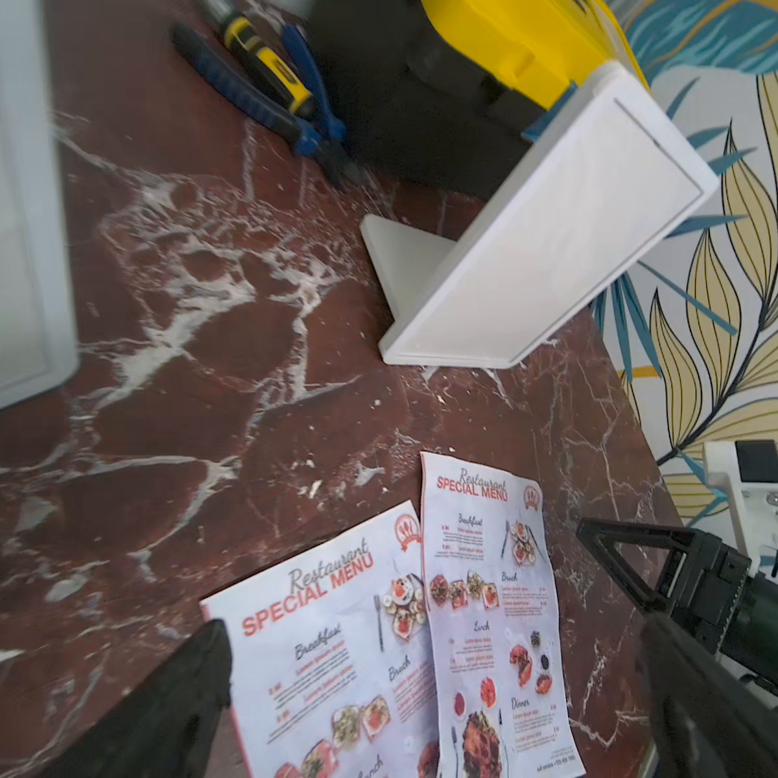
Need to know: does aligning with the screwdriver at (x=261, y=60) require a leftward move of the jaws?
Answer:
Yes.
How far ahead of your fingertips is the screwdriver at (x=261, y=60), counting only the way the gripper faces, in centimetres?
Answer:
33.6 centimetres.
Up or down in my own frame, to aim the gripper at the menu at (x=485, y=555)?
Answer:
Down.
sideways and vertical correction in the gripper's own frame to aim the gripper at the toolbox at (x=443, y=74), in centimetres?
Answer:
Right 0.6 centimetres, then up 13.5 centimetres.
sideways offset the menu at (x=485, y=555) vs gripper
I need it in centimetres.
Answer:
Right 4.0 centimetres.
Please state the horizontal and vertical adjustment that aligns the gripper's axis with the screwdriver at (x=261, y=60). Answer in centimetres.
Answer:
Left 13.1 centimetres, then up 14.6 centimetres.
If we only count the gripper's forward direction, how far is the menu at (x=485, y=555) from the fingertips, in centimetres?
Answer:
18.8 centimetres.
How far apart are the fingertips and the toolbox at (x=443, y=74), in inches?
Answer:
13.3 inches.
